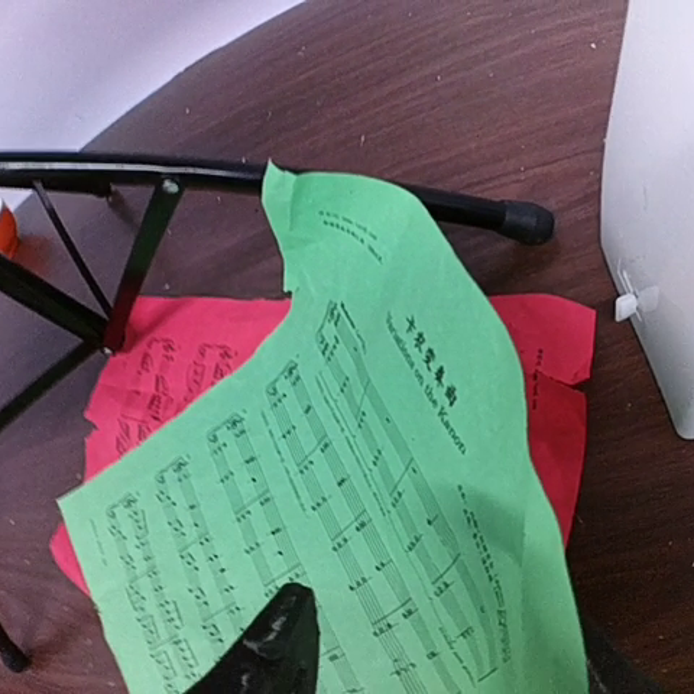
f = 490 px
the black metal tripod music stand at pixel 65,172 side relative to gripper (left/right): left
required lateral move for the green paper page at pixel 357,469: left
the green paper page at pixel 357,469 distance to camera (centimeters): 19.4
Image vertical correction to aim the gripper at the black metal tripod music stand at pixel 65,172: up
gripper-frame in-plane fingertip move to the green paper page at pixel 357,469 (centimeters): left 2.3, down 3.7
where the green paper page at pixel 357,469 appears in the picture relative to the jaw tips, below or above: above
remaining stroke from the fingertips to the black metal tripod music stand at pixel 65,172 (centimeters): 10.3
